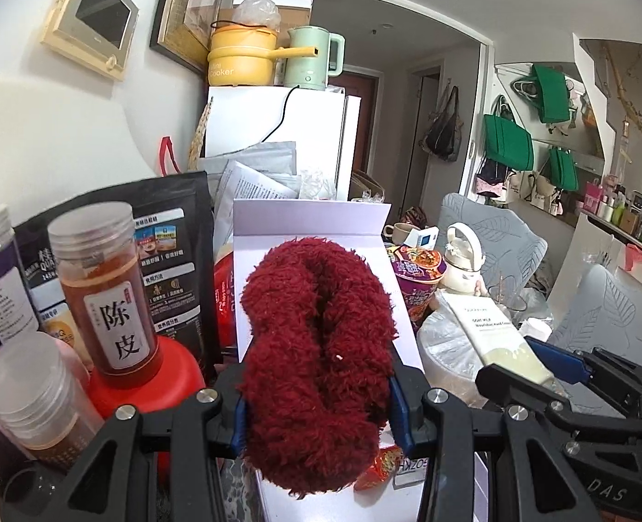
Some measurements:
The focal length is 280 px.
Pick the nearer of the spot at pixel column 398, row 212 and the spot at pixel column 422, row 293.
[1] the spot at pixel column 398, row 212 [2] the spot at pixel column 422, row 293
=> [2] the spot at pixel column 422, row 293
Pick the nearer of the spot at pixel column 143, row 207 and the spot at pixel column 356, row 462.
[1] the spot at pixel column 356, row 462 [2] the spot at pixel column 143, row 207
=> [1] the spot at pixel column 356, row 462
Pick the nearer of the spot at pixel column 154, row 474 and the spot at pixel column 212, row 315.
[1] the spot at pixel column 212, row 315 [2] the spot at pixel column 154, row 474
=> [2] the spot at pixel column 154, row 474
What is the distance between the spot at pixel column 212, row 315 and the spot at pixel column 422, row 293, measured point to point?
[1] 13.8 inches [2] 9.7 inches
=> [1] 13.8 inches
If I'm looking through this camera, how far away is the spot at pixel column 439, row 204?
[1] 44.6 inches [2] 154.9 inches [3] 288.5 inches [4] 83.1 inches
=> [4] 83.1 inches
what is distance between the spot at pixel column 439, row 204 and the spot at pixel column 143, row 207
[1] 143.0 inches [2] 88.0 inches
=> [2] 88.0 inches
